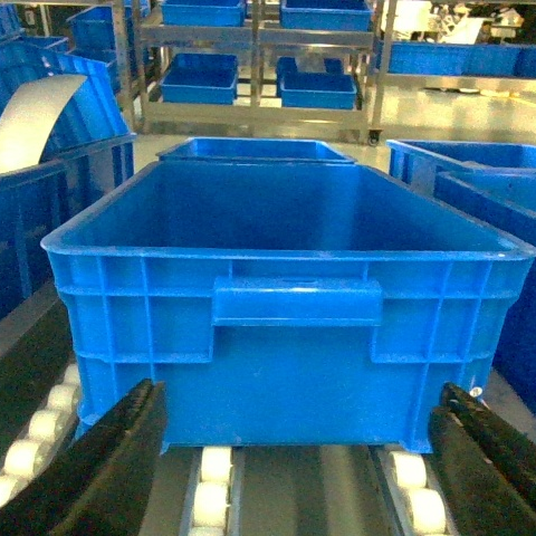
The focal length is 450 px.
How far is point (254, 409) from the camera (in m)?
0.324
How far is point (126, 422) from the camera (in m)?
0.085
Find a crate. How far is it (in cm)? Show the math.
Location: (304, 302)
Edges: (62, 299), (506, 310)
Apparent span = √((506 − 62)² + (310 − 299)²) = 444 px
Physical span ≈ 29.1 cm
Depth = focal length × physical span / apparent span = 450 × 29.1 / 444 = 29.5 cm
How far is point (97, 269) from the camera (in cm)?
27.0
